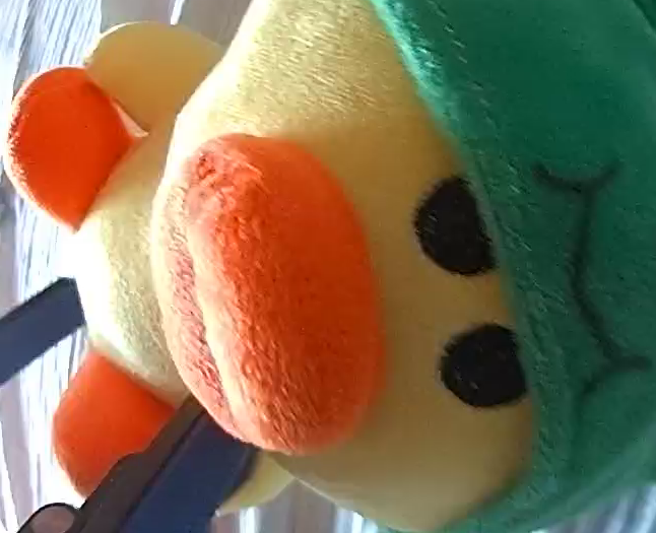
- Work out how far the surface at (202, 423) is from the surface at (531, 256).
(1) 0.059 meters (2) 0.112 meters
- 1
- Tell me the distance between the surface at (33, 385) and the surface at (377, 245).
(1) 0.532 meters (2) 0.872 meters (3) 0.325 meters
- 3
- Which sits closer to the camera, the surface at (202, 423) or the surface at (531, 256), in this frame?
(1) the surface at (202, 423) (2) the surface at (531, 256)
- 2
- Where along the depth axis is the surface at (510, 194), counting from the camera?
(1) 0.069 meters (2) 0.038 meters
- 1
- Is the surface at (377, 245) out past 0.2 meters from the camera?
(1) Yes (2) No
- 2
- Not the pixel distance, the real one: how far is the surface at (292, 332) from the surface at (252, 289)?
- 0.007 meters.
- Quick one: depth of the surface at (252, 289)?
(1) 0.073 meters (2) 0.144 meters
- 1
